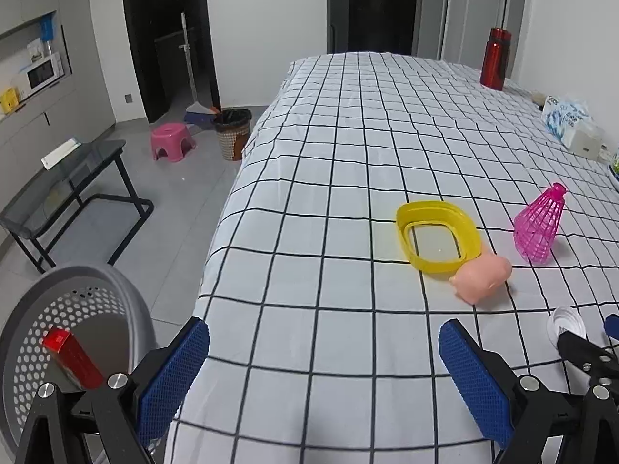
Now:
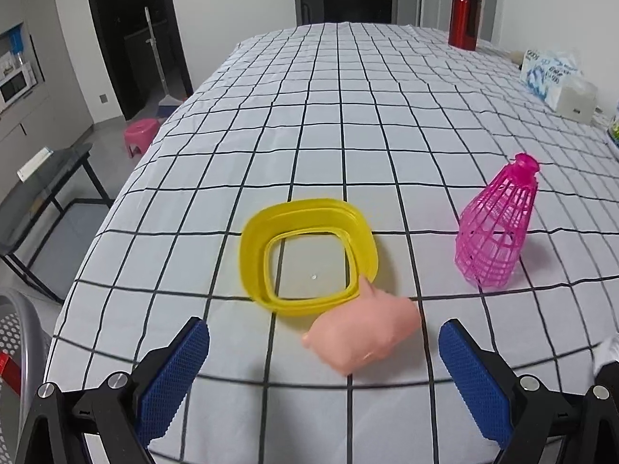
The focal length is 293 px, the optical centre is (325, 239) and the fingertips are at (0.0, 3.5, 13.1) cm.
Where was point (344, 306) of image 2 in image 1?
[475, 260]
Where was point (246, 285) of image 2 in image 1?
[405, 252]
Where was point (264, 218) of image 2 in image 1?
[403, 210]
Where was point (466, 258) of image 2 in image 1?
[522, 246]
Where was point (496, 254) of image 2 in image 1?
[540, 244]
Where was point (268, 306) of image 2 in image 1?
[419, 265]
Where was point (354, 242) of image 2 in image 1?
[459, 231]
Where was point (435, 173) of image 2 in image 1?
[494, 193]
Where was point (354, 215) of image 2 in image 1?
[459, 214]
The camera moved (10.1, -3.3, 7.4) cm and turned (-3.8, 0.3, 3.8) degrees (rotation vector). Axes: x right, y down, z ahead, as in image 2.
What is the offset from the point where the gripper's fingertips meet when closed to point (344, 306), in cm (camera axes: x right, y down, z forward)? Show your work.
Match in image 1: (475, 260)
Lens distortion: too large to triangulate
Depth ~ 11.8 cm
Right of the camera = (x - centre x) * depth / focal length = (344 - 325) * 11.8 / 293 = 0.8 cm
Down from the camera = (y - centre y) * depth / focal length = (306 - 239) * 11.8 / 293 = 2.7 cm
Offset = (right, down, depth) - fingertips = (0.8, 2.7, 11.8) - (0.0, 3.5, 13.1) = (0.8, -0.8, -1.3) cm
Would the fingertips close on that exact spot? maybe
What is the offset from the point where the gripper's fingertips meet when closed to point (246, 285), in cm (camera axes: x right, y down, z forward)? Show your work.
Match in image 1: (405, 252)
Lens distortion: small
Corrected for the turn = (405, 252) rotated by (3.8, -0.3, -3.8) degrees = (403, 227)
Shift in x = 403 - 246 = 157 px
Pixels from centre = 403 - 325 = 78 px
Depth = (focal length * move right - pixels from centre * move ahead) / shift = (293 * 10.1 - 78 * 7.4) / 157 = (2959.3 - 577.2) / 157 = 2382.1 / 157 = 15.2 cm
Right of the camera ~ -4.3 cm
Down from the camera ~ 2.5 cm
Offset = (right, down, depth) - fingertips = (-4.3, 2.5, 15.2) - (0.0, 3.5, 13.1) = (-4.3, -1.0, 2.1) cm
Would the fingertips close on that exact spot? no
